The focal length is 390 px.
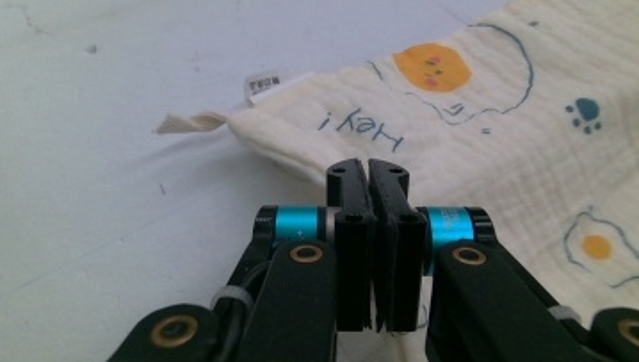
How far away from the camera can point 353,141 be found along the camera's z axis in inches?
5.95

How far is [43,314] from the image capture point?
0.391ft

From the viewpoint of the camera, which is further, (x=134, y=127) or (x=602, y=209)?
(x=134, y=127)

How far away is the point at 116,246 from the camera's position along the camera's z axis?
132 millimetres

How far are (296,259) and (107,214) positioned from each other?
99mm

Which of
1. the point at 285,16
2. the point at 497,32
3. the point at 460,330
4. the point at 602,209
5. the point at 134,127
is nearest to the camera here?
the point at 460,330

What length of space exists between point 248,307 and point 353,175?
0.045 m

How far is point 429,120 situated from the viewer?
161 millimetres

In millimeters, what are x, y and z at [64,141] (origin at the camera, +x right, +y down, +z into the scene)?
(-103, -16, 157)

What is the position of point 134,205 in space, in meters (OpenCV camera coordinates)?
(-0.067, 0.009, 0.141)

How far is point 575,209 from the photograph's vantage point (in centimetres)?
13.5

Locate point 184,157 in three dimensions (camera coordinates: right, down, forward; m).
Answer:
(-0.054, -0.009, 0.154)

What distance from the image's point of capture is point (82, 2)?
21.1 centimetres

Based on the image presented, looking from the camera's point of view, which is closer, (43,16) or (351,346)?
(351,346)

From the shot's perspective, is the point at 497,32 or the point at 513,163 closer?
the point at 513,163

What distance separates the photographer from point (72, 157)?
0.499ft

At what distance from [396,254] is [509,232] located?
2.69 inches

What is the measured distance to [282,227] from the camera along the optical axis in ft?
0.277

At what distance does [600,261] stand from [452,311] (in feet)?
0.342

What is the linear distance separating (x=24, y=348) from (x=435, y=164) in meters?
0.143

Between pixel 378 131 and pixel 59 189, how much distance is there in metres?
0.122

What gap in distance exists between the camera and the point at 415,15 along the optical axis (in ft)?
0.702

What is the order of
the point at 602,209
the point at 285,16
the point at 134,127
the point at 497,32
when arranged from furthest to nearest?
the point at 285,16 → the point at 497,32 → the point at 134,127 → the point at 602,209
